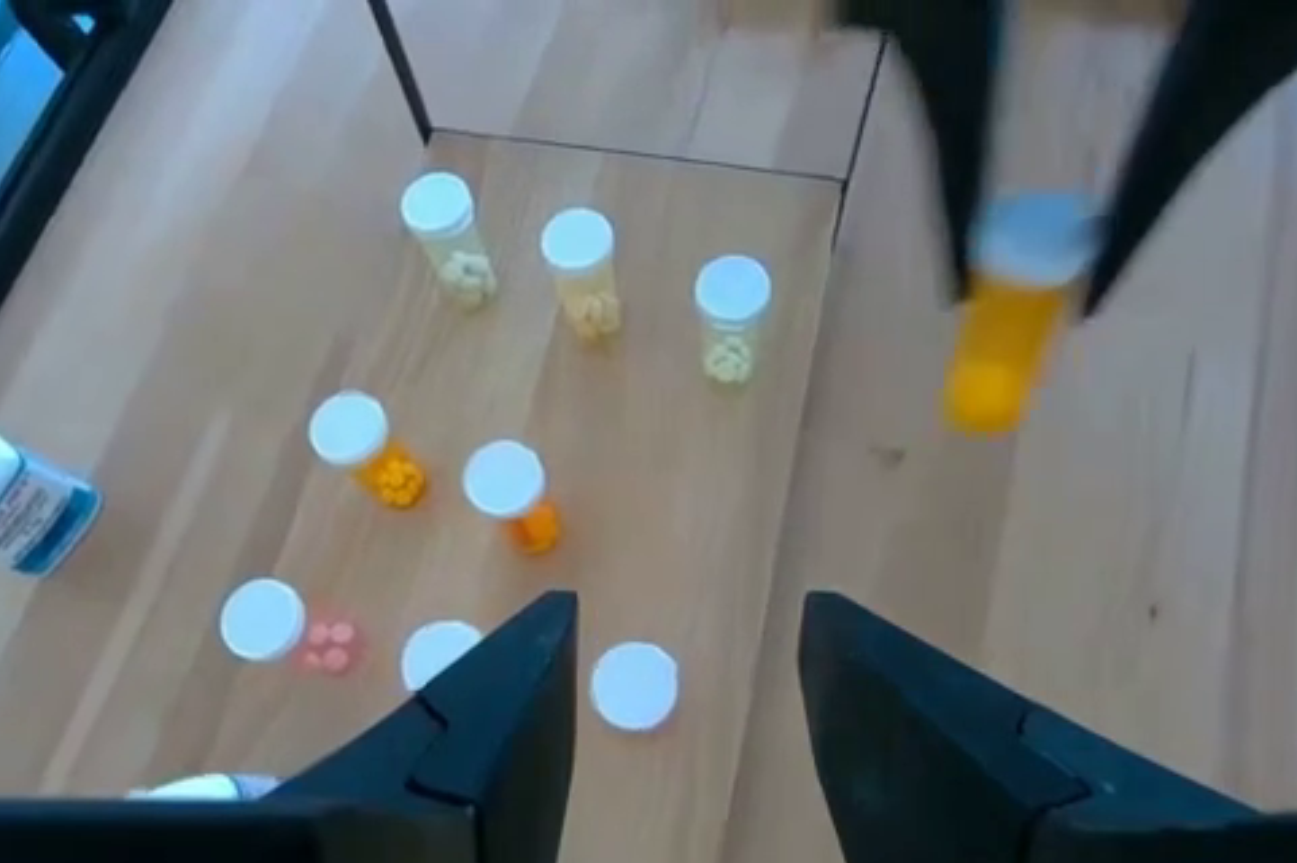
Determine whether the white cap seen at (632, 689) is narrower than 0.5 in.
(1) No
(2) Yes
(1)
